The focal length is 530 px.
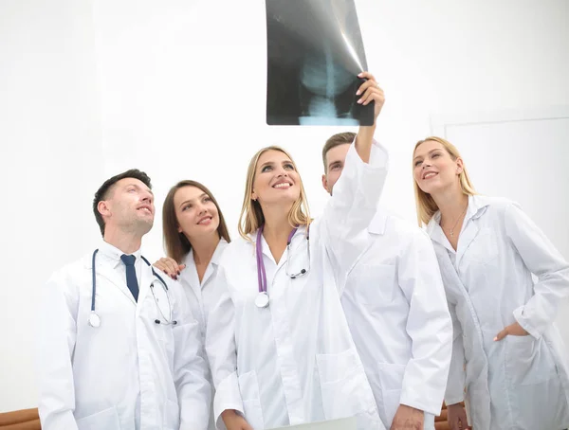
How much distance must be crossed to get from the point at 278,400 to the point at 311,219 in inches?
23.1

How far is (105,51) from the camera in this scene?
123 inches

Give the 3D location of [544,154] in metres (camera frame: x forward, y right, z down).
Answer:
(3.01, 1.49, -0.34)

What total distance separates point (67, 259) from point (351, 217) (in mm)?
1755

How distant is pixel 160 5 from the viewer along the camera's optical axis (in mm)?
3145

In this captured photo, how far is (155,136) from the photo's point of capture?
304cm

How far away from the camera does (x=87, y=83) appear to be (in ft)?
9.84

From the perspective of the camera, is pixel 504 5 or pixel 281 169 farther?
pixel 504 5

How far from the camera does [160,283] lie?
6.08 feet

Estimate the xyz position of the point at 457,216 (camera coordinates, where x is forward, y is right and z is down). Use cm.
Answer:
(199, 66, 1)

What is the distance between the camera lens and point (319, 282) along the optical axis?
1.58 m

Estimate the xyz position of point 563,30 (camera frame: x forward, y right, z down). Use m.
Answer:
(3.07, 1.63, -1.08)

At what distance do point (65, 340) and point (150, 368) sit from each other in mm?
264

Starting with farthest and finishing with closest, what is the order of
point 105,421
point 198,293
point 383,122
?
point 383,122 → point 198,293 → point 105,421

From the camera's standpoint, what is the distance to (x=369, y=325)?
5.23ft

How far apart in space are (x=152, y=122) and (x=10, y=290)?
1.28 m

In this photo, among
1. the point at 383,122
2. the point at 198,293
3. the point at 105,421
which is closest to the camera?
the point at 105,421

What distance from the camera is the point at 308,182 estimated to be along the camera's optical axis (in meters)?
2.99

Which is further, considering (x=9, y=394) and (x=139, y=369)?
(x=9, y=394)

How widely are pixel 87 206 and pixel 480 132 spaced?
2250 millimetres

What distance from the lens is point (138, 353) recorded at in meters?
1.63

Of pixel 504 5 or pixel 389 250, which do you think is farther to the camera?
pixel 504 5

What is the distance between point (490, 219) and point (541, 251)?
0.67ft
